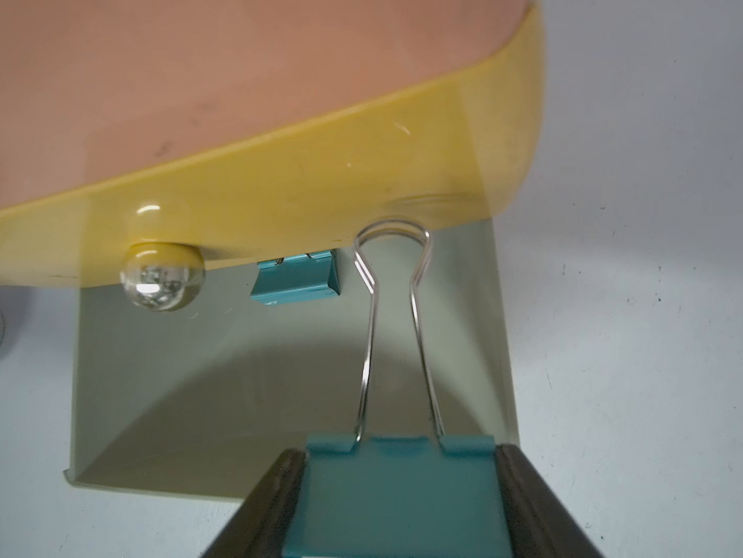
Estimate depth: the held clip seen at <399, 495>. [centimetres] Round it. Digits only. 7
